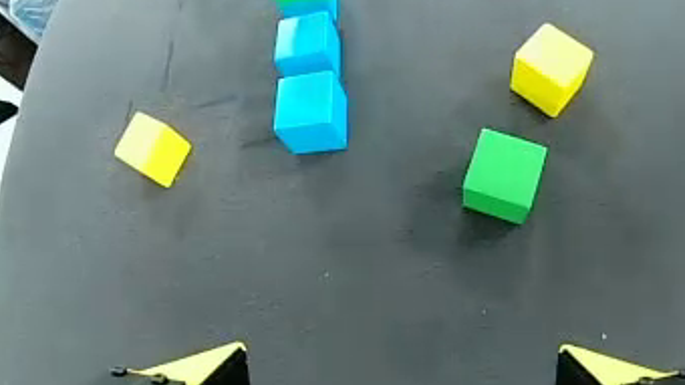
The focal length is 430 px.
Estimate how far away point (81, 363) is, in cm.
20.1
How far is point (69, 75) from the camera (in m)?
0.29
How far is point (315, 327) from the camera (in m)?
0.19
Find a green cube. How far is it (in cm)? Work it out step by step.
Pixel: (504, 172)
Edge pixels: (469, 165), (536, 187)
Span in the image = sqrt((536 - 469)^2 + (187 - 165)^2) = 71 px
Physical span ≈ 3.0 cm
Distance from the camera = focal length * physical span / span in the image = 430 * 3.0 / 71 = 18.2 cm
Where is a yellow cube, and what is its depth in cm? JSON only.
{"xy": [553, 65], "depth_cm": 18.8}
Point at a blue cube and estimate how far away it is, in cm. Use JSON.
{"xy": [311, 107], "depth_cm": 19.9}
